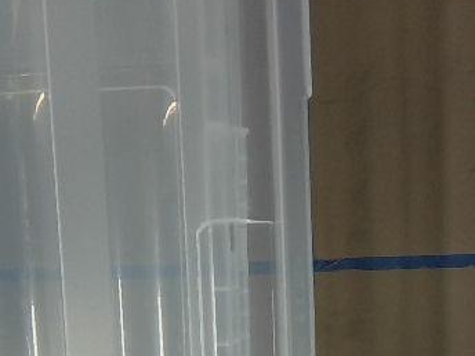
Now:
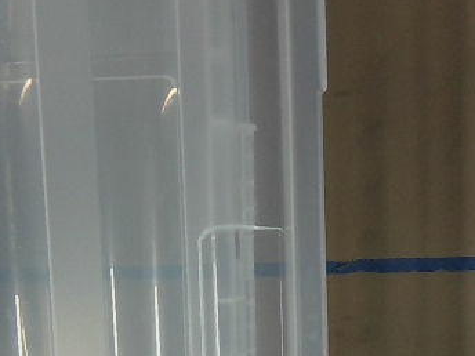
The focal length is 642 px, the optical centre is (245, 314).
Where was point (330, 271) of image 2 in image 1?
[319, 267]
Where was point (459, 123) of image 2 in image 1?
[439, 130]
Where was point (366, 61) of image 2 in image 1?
[352, 73]
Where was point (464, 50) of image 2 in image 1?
[443, 63]
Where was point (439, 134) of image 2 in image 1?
[421, 141]
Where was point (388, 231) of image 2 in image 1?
[375, 231]
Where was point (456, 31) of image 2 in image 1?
[435, 45]
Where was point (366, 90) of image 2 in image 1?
[352, 100]
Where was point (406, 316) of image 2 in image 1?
[393, 311]
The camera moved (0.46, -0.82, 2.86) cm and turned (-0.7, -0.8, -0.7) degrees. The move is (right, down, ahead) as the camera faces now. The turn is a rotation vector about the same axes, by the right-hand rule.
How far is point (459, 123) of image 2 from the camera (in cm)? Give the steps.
Same point in image 1: (439, 130)
Lens distortion: small
Corrected for the turn = (439, 130) rotated by (0.7, 0.8, 0.7) degrees = (452, 123)
Disparity in x = 452 - 459 = -7 px, too small to triangulate
Depth by eye ~ 43.8 cm
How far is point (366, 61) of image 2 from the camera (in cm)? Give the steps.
Same point in image 1: (352, 73)
Lens distortion: small
Corrected for the turn = (352, 73) rotated by (0.7, 0.8, 0.7) degrees = (365, 65)
Disparity in y = 65 - 61 = 4 px, too small to triangulate
Depth by eye ~ 43.6 cm
